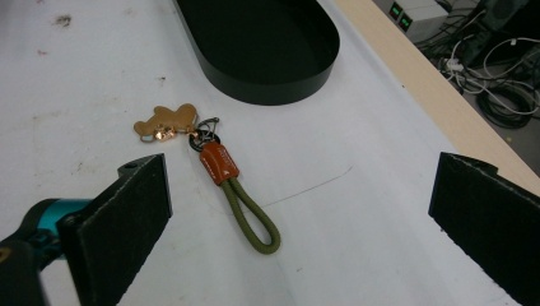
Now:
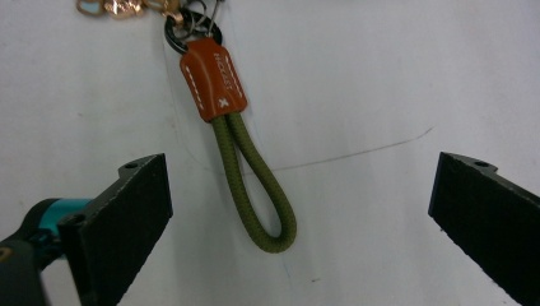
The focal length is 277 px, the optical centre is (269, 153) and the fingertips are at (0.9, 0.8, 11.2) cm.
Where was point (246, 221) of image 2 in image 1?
[248, 237]
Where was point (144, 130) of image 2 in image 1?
[182, 197]
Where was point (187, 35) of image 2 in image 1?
[201, 142]
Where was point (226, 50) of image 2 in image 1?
[223, 146]
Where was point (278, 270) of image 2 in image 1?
[274, 267]
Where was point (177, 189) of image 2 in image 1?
[204, 226]
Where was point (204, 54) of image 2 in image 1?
[212, 149]
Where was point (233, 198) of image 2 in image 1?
[239, 225]
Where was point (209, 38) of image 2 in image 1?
[213, 142]
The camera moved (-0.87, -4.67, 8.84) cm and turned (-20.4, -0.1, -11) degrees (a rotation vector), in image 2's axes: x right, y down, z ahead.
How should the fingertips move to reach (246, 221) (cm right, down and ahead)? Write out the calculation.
Match in image 1: (248, 237)
Lens distortion: small
Corrected for the turn = (248, 237) rotated by (20.4, 0.1, 11) degrees = (244, 131)
Shift in y = 131 - 221 = -90 px
Pixels from centre = 131 - 153 = -22 px
Depth = (focal length * move down - pixels from centre * move ahead) / shift = (277 * (-4.67) - (-22) * 8.84) / (-90) = (-1293.59 - (-194.48)) / (-90) = -1099.11 / (-90) = 12.2 cm
Right of the camera = (x - centre x) * depth / focal length = (246 - 269) * 12.2 / 277 = -1.0 cm
Down from the camera = (y - centre y) * depth / focal length = (221 - 153) * 12.2 / 277 = 3.0 cm
From the fingertips = (right, down, depth) - fingertips = (-1.0, 3.0, 12.2) - (0.9, 0.8, 11.2) = (-1.9, 2.2, 1.0) cm
Is that point where the fingertips would close? no
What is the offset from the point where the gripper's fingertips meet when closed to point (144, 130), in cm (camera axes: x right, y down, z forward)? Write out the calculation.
Match in image 1: (182, 197)
Lens distortion: small
Corrected for the turn = (182, 197) rotated by (20.4, 0.1, 11) degrees = (184, 80)
Shift in y = 80 - 130 = -50 px
Pixels from centre = 80 - 153 = -73 px
Depth = (focal length * move down - pixels from centre * move ahead) / shift = (277 * (-4.67) - (-73) * 8.84) / (-50) = (-1293.59 - (-645.32)) / (-50) = -648.27 / (-50) = 13.0 cm
Right of the camera = (x - centre x) * depth / focal length = (144 - 269) * 13.0 / 277 = -5.9 cm
Down from the camera = (y - centre y) * depth / focal length = (130 - 153) * 13.0 / 277 = -1.1 cm
From the fingertips = (right, down, depth) - fingertips = (-5.9, -1.1, 13.0) - (0.9, 0.8, 11.2) = (-6.8, -1.9, 1.8) cm
Is that point where the fingertips would close? no
